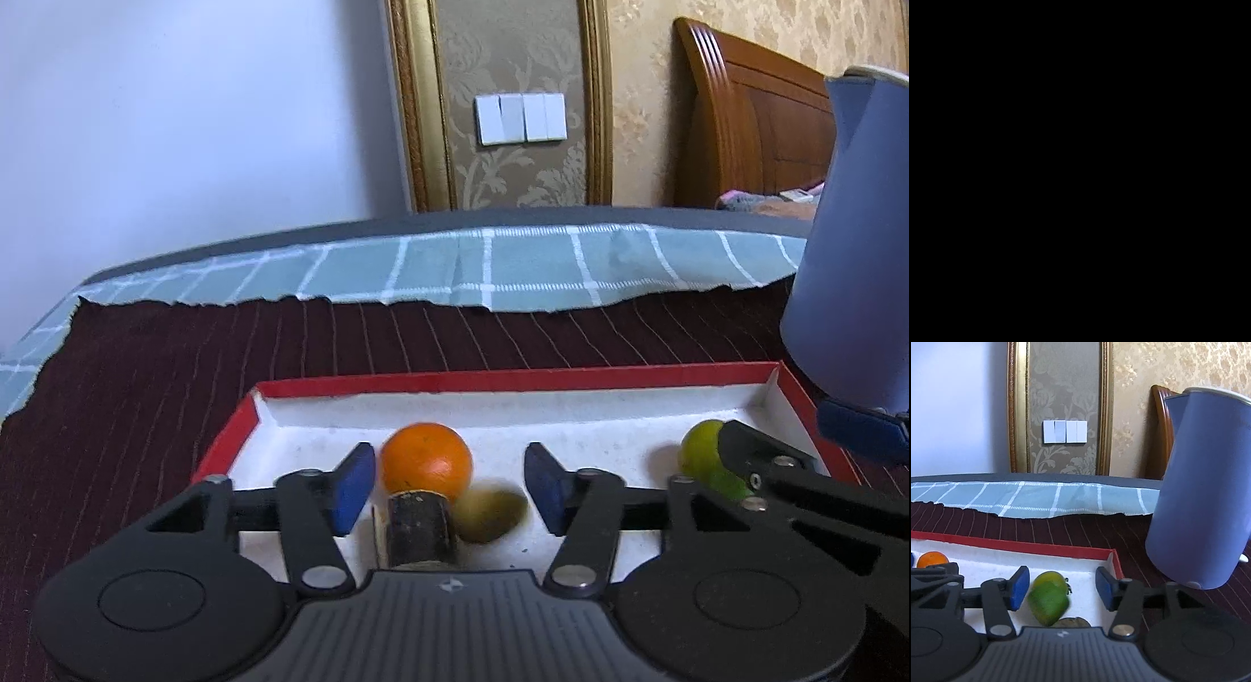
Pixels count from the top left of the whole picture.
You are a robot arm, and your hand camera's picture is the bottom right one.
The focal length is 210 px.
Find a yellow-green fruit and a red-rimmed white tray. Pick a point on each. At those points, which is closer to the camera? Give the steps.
Yellow-green fruit: pixel (1050, 577), depth ≈ 19.6 cm
Red-rimmed white tray: pixel (1002, 544), depth ≈ 24.3 cm
Compare the depths: 19.6 < 24.3
Closer to the camera: yellow-green fruit
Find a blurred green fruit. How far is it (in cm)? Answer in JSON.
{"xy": [1049, 601], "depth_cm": 17.1}
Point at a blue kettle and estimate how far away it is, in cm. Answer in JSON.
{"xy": [1206, 488], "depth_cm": 18.0}
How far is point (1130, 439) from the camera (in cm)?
89.2
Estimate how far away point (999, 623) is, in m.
0.061
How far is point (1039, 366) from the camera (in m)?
0.629
